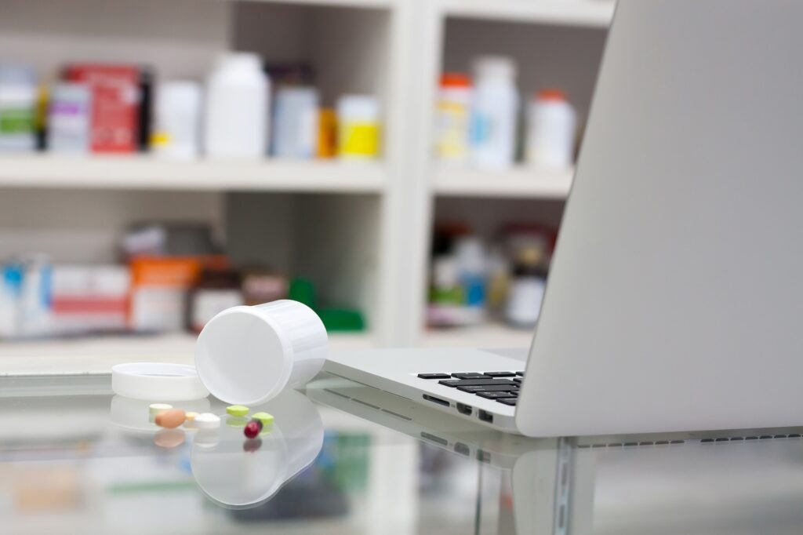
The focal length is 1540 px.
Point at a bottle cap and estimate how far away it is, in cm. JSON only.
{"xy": [158, 381], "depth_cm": 79.8}
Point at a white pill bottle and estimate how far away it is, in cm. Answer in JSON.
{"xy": [494, 112], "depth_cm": 191.5}
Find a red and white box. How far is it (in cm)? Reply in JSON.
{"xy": [110, 104], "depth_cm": 170.8}
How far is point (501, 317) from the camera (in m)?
2.132
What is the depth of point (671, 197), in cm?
68.9
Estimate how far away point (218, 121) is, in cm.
174.8
